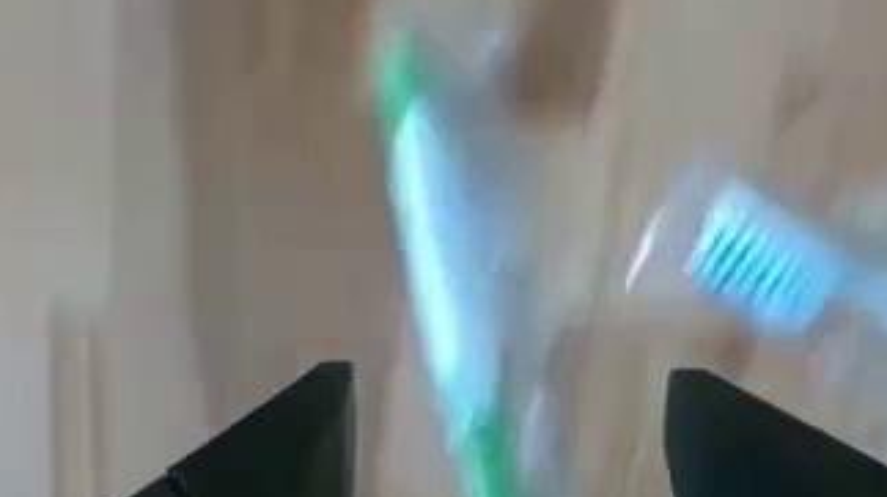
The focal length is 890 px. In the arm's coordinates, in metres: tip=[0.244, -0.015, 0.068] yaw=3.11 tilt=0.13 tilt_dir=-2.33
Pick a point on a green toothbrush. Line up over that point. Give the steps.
Green toothbrush: pixel (470, 426)
Spot straight below the gripper: (459, 283)
Gap right in the picture ≈ 0.003 m
Gap up in the picture ≈ -0.032 m
Picture right, in the arm's axes = (cos(yaw), sin(yaw)) = (cos(3.11), sin(3.11)) = (-1.000, 0.032)
Picture up, in the arm's axes = (-sin(yaw), cos(yaw)) = (-0.032, -1.000)
Move = gap right × picture right + gap up × picture up = 0.003 × (-1.000, 0.032) + (-0.032) × (-0.032, -1.000) = (-0.002, 0.032) m
New position = tip + move = (0.244, -0.015) + (-0.002, 0.032) = (0.242, 0.017) m
Length of the move = √((-0.002)² + 0.032²) = 0.032 m
Lined up before moving (within 0.02 m)? 0.032 ≥ 0.02, so no
